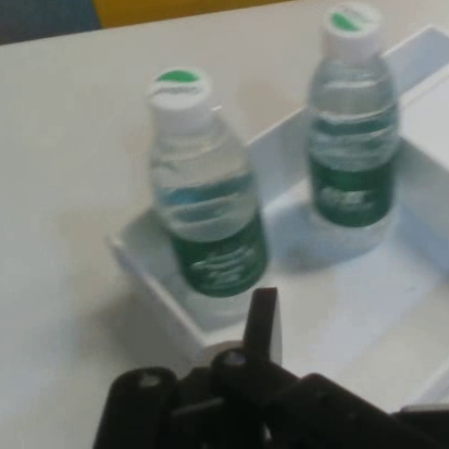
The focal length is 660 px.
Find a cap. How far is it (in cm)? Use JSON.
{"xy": [351, 24], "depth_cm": 35.2}
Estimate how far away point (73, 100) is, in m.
0.59
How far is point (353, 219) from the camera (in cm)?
44.5
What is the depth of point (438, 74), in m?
0.49
